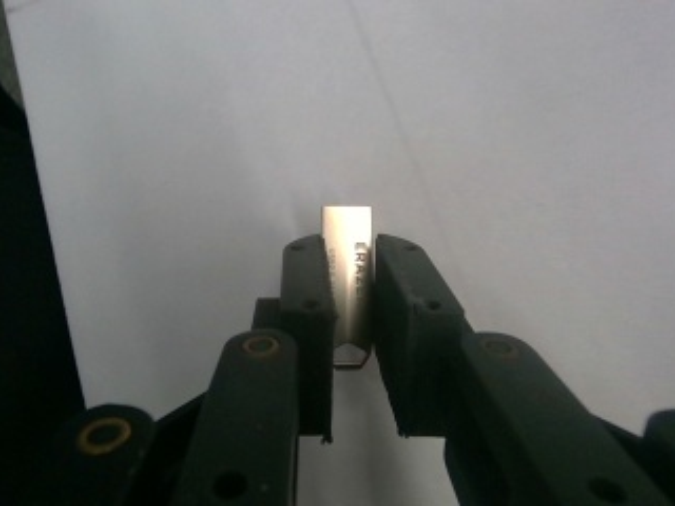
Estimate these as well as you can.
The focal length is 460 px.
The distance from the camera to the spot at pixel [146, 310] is 13 centimeters.
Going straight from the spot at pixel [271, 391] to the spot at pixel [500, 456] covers 3 centimeters.
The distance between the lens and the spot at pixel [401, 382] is 7 centimeters.
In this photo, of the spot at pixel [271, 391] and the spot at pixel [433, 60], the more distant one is the spot at pixel [433, 60].
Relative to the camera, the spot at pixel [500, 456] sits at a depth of 5 centimeters.
